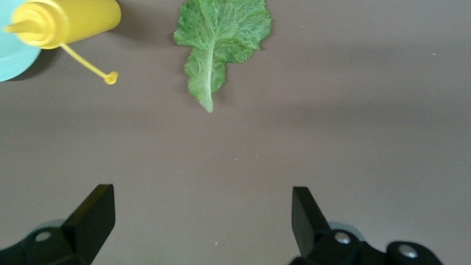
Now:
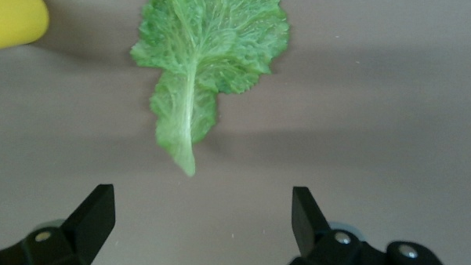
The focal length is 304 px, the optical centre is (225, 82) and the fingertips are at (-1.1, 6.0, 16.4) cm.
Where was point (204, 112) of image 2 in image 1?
[218, 74]
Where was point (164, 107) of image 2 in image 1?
[193, 70]
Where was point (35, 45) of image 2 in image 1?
[111, 32]
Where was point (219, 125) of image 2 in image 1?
[227, 83]
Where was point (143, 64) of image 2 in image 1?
[181, 43]
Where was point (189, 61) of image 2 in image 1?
[209, 41]
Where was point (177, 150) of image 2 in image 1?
[202, 96]
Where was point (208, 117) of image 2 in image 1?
[220, 77]
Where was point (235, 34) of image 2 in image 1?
[238, 25]
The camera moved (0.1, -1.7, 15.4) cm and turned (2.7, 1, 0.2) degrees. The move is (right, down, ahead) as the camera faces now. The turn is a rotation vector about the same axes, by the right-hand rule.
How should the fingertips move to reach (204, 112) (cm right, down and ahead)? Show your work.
Same point in image 1: (218, 74)
Lens distortion: small
Without the rotation = (218, 74) rotated by (-2.7, -1, -0.2) degrees = (213, 88)
Shift in y = 88 - 112 = -24 px
Pixels from centre = 88 - 82 = 6 px
Depth = (focal length * move down - pixels from centre * move ahead) / shift = (304 * (-1.7) - 6 * 15.4) / (-24) = (-516.8 - 92.4) / (-24) = -609.2 / (-24) = 25.4 cm
Right of the camera = (x - centre x) * depth / focal length = (204 - 225) * 25.4 / 304 = -1.8 cm
Down from the camera = (y - centre y) * depth / focal length = (112 - 82) * 25.4 / 304 = 2.5 cm
Offset = (right, down, depth) - fingertips = (-1.8, 2.5, 25.4) - (-1.1, 6.0, 16.4) = (-0.7, -3.5, 9.0) cm
Between the fingers? no
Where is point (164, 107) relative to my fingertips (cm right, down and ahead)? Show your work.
Same point in image 1: (193, 70)
Lens distortion: small
Without the rotation = (193, 70) rotated by (-2.7, -1, -0.2) degrees = (188, 84)
Shift in x = 188 - 164 = 24 px
Pixels from centre = 188 - 225 = -37 px
Depth = (focal length * move right - pixels from centre * move ahead) / shift = (304 * 0.1 - (-37) * 15.4) / 24 = (30.4 - (-569.8)) / 24 = 600.2 / 24 = 25.0 cm
Right of the camera = (x - centre x) * depth / focal length = (164 - 225) * 25.0 / 304 = -5.0 cm
Down from the camera = (y - centre y) * depth / focal length = (107 - 82) * 25.0 / 304 = 2.1 cm
Offset = (right, down, depth) - fingertips = (-5.0, 2.1, 25.0) - (-1.1, 6.0, 16.4) = (-3.9, -3.9, 8.6) cm
Between the fingers? no
